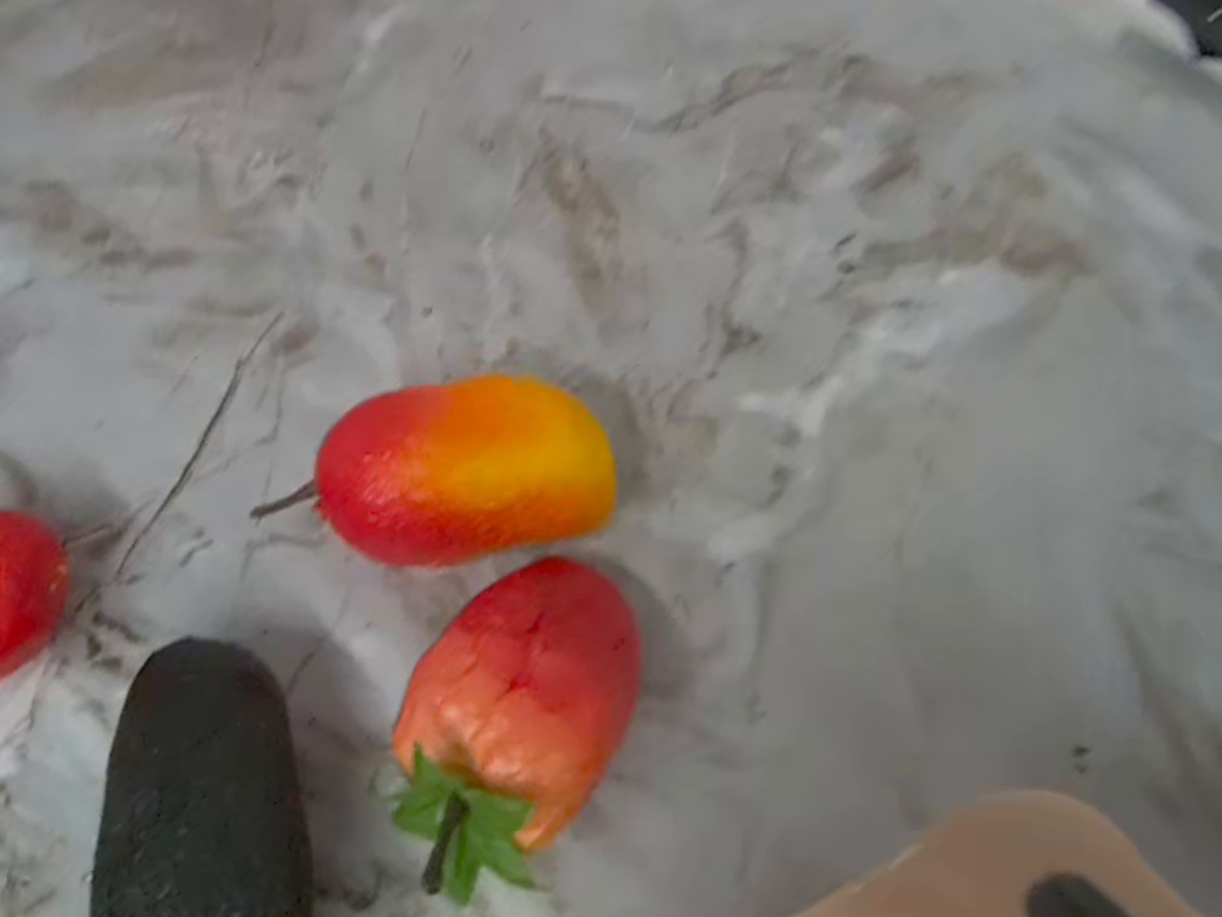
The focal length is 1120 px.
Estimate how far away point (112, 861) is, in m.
0.24
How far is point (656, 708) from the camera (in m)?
0.30
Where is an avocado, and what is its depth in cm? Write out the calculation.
Location: (198, 871)
Edge pixels: (92, 871), (313, 884)
Size in the image = sqrt((313 - 92)^2 + (884 - 871)^2) = 221 px
Real size: about 4.8 cm
Depth = focal length * real size / size in the image = 1120 * 4.8 / 221 = 24.3 cm
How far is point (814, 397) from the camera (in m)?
0.34
